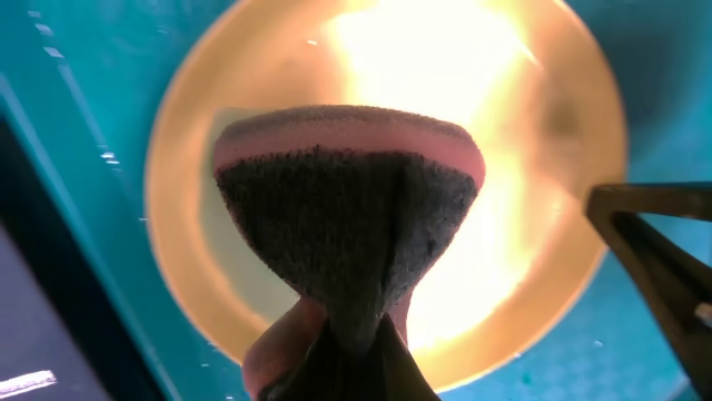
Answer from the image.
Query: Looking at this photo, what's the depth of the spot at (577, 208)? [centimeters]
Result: It's roughly 16.4 centimeters from the lens.
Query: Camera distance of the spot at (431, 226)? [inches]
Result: That's 3.3 inches.
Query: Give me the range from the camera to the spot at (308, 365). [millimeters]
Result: Somewhere near 65 millimeters.
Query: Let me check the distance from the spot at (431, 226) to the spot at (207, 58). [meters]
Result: It's about 0.104 meters.
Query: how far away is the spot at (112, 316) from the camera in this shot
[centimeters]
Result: The camera is 15.8 centimeters from the spot at (112, 316).
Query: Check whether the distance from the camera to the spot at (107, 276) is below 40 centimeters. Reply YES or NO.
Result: YES.
